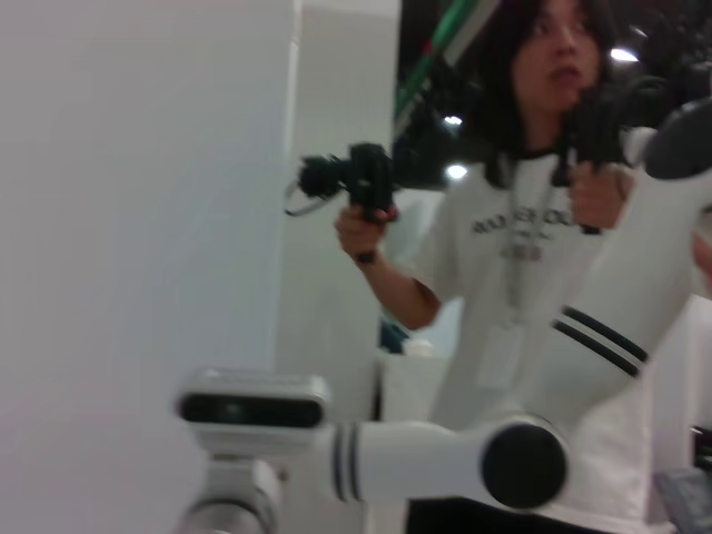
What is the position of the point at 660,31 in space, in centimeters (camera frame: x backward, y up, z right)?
(-110.1, 38.5, 50.1)

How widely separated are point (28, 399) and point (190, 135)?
0.351m

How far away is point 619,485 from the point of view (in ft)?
2.907

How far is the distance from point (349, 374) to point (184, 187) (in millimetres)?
1289

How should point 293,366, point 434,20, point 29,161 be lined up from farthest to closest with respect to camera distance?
point 434,20, point 293,366, point 29,161

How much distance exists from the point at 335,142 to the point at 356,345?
61.5cm

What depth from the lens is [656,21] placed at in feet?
3.604

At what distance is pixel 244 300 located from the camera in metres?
0.806

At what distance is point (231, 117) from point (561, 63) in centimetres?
54.6

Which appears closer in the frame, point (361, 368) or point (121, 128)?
point (121, 128)

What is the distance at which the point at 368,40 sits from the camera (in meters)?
2.086

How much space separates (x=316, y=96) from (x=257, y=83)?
4.117 feet

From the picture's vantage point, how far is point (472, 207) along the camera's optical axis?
3.751ft

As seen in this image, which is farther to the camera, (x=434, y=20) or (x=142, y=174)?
(x=434, y=20)

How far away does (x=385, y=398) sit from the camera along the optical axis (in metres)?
1.901

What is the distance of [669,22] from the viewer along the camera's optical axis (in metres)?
1.088

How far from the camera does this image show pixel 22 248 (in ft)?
2.511

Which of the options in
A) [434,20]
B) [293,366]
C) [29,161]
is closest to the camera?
[29,161]

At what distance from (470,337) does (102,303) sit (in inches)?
22.86

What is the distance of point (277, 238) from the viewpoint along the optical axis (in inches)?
32.37

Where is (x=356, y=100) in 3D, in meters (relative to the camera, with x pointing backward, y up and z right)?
(-2.066, 0.518, 0.023)

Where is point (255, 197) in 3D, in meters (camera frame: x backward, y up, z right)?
(-0.821, 0.089, -0.113)

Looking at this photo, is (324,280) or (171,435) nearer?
(171,435)
